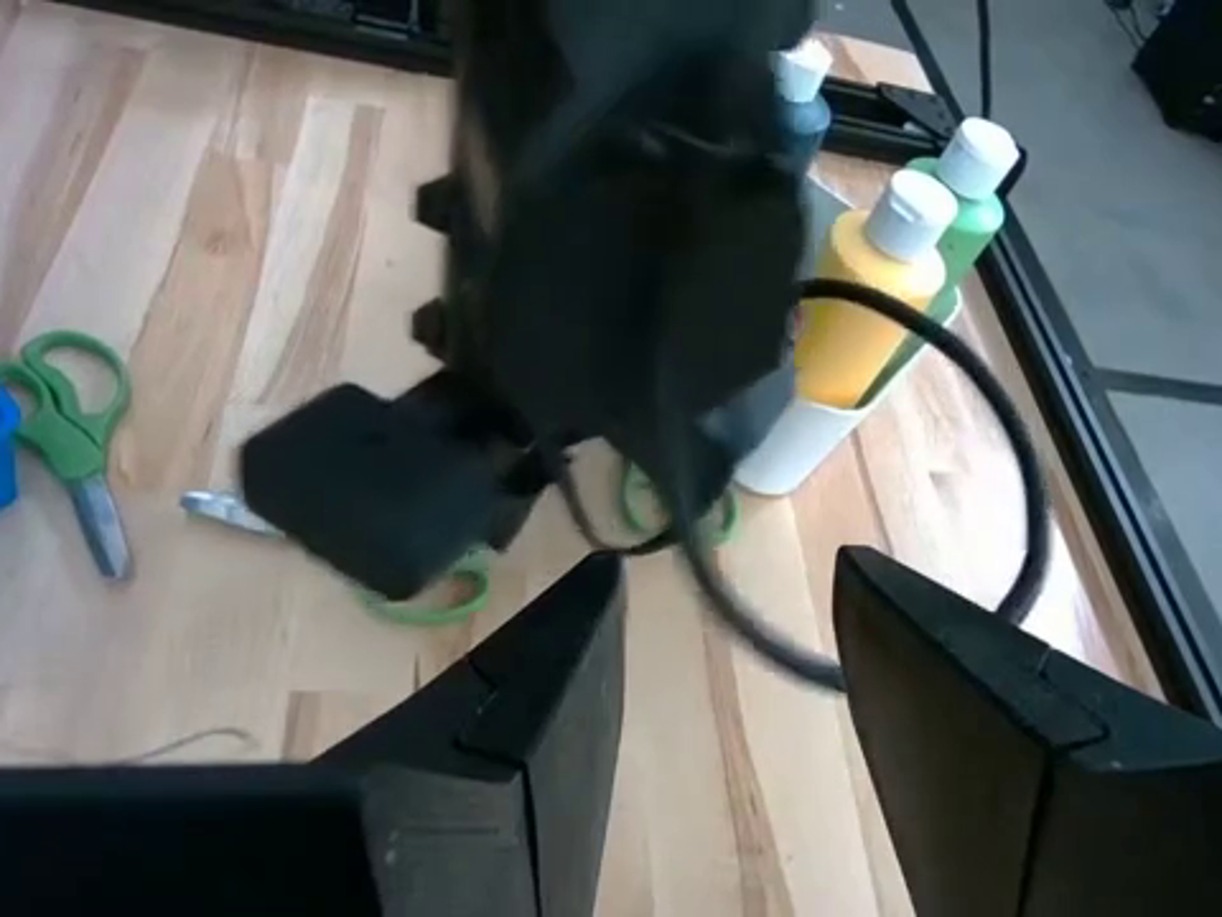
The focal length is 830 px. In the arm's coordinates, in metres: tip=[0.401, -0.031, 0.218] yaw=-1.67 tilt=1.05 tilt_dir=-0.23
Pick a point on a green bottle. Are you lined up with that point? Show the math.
Green bottle: pixel (973, 164)
Going straight down, the gripper lands: below the image
Error right in the image ≈ 0.133 m
Error up in the image ≈ 0.255 m
Image right, in the arm's axes = (cos(yaw), sin(yaw)) = (cos(-1.67), sin(-1.67)) = (-0.099, -0.995)
Image up, in the arm's axes = (-sin(yaw), cos(yaw)) = (0.995, -0.099)
Move = error right * image right + error up * image up = 0.133 * (-0.099, -0.995) + 0.255 * (0.995, -0.099) = (0.241, -0.158) m
Target = tip + move = (0.401, -0.031) + (0.241, -0.158) = (0.642, -0.189) m
Distance to move = sqrt(0.241^2 + (-0.158)^2) = 0.288 m
Lined up (within 0.02 m)? 0.288 >= 0.02, so no
